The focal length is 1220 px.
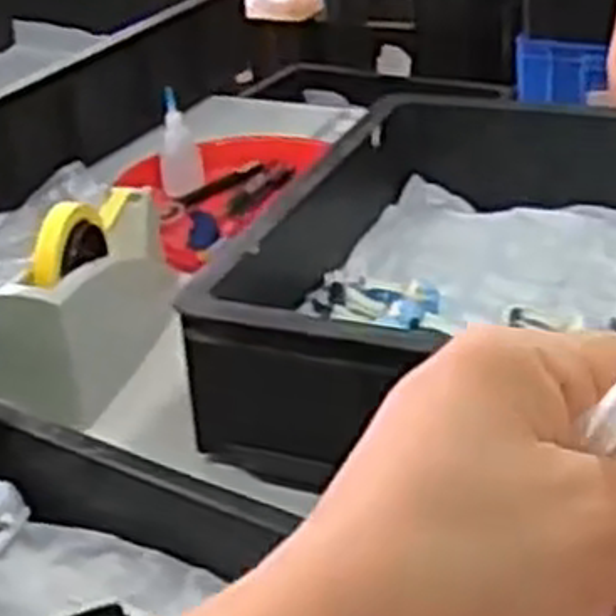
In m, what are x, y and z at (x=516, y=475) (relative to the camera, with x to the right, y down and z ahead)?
(0.035, 0.028, 0.213)

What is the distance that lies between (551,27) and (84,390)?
6.337 ft

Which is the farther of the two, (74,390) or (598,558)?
(74,390)

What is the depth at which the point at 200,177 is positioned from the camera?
3.943 feet

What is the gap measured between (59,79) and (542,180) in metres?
0.484

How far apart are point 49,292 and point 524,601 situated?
2.141 feet

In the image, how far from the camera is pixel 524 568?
20.2 centimetres

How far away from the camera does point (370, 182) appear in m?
1.046

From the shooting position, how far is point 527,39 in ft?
8.509

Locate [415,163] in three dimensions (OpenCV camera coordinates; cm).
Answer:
(9.1, -12.4, 104.7)

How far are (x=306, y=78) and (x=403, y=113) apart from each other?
46.56 inches

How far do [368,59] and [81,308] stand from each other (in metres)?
2.146

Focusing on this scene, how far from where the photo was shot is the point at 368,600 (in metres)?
0.194

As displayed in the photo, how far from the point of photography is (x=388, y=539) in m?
0.202

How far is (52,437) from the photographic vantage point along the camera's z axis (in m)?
0.667

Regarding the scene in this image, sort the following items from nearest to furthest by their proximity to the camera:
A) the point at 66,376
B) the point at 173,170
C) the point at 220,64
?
the point at 66,376 → the point at 173,170 → the point at 220,64

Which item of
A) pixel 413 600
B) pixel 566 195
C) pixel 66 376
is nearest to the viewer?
pixel 413 600

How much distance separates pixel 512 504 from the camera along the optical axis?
0.208 m

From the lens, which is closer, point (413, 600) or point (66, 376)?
point (413, 600)

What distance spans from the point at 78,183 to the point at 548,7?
166.8 centimetres

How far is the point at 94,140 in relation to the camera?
1.281m

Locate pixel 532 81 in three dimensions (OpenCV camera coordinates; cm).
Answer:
(47.4, -47.9, 259.2)
